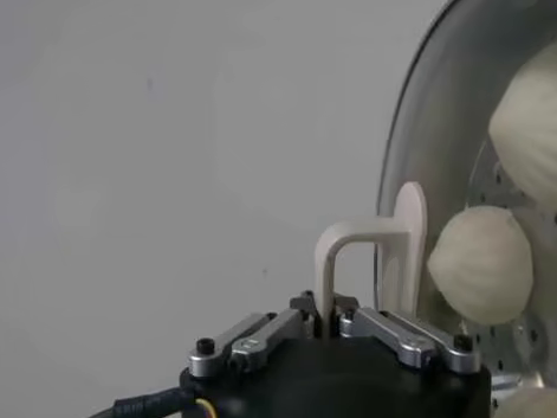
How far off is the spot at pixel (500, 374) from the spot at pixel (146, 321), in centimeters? 41.8
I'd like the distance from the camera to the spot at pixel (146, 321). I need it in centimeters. 51.6
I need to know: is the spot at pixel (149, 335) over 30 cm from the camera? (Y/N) Y
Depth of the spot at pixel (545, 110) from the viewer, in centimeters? 15.6
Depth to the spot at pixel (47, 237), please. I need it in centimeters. 50.0
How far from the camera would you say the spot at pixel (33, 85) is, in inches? 18.2
